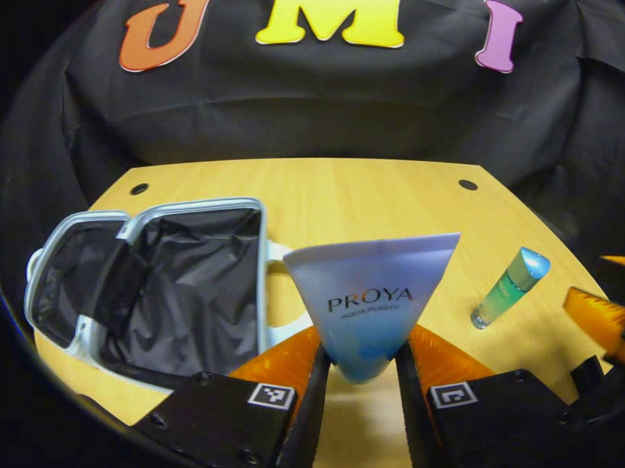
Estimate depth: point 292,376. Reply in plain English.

From the lens, point 292,376 is about 9 centimetres away.

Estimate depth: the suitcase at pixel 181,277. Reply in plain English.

From the lens, the suitcase at pixel 181,277 is about 32 centimetres away.

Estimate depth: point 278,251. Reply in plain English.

From the lens, point 278,251 is about 32 centimetres away.

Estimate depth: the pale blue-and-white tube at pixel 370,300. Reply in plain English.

From the lens, the pale blue-and-white tube at pixel 370,300 is about 8 centimetres away.

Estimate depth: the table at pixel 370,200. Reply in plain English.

From the lens, the table at pixel 370,200 is about 48 centimetres away.

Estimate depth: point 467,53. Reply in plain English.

From the lens, point 467,53 is about 38 centimetres away.

